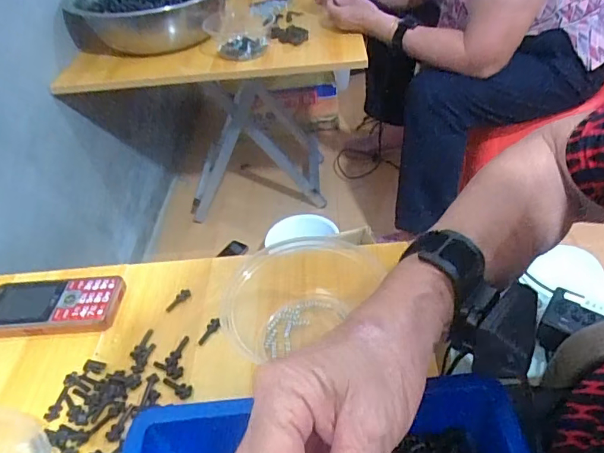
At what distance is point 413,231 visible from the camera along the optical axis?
1076 millimetres

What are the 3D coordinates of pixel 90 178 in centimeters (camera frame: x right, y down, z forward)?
(-46.5, -10.6, 107.8)

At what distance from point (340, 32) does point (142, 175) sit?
2.223ft

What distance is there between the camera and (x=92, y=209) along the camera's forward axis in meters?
1.070

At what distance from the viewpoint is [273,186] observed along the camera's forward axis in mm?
1464

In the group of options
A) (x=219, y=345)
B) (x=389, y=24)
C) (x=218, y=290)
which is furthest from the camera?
(x=389, y=24)

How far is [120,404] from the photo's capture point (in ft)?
1.305

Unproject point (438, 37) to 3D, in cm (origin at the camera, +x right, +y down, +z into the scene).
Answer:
(24.7, -34.3, 83.7)

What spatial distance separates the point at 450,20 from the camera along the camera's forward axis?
91.2cm

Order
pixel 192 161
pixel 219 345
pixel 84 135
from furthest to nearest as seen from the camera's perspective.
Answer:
pixel 192 161
pixel 84 135
pixel 219 345

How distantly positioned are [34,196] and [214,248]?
52.2 centimetres

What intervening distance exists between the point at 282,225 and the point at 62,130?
495 millimetres

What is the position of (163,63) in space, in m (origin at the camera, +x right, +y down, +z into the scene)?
(-0.276, -0.326, 0.961)

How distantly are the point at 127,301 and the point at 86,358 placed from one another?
63 mm

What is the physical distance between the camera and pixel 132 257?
3.959 feet

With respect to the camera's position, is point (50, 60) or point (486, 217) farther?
point (50, 60)

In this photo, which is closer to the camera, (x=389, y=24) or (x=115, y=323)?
(x=115, y=323)

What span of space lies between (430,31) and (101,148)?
0.776 meters

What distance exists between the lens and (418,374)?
0.230 m

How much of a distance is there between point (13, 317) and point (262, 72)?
613 mm

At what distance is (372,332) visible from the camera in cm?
23.4

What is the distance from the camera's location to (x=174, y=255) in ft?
4.282

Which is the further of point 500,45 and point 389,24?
point 389,24
